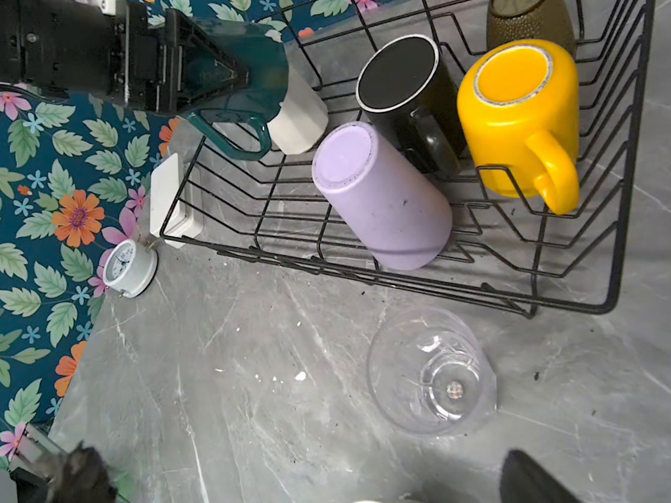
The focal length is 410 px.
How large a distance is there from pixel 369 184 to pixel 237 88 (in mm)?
137

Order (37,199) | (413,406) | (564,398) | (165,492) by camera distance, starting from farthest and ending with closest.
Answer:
(37,199), (165,492), (413,406), (564,398)

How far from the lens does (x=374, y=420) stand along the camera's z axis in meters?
0.39

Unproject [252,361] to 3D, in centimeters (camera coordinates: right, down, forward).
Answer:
(-10.1, 12.4, 48.6)

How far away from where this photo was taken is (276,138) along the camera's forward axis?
52.4 centimetres

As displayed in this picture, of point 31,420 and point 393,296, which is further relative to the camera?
point 31,420

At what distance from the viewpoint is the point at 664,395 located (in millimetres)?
296

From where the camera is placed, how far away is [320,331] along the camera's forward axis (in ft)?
1.49

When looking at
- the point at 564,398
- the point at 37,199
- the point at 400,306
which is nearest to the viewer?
the point at 564,398

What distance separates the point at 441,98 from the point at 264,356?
32.1 cm

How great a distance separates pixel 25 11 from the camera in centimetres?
23.0

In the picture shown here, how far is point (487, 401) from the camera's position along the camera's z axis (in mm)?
345

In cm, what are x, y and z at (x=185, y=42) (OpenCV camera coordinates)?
(-10.6, -13.9, 27.4)

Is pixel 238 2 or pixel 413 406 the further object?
pixel 238 2

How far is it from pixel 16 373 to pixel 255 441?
533 mm

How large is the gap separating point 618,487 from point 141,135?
92.1 cm

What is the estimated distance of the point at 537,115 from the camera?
289 millimetres

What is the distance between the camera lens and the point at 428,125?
34.5cm

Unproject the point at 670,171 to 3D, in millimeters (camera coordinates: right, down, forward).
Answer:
(263, -60, 346)

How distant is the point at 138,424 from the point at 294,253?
315 millimetres

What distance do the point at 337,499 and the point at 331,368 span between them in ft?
0.36

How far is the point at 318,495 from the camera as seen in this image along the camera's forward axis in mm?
387

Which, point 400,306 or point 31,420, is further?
point 31,420
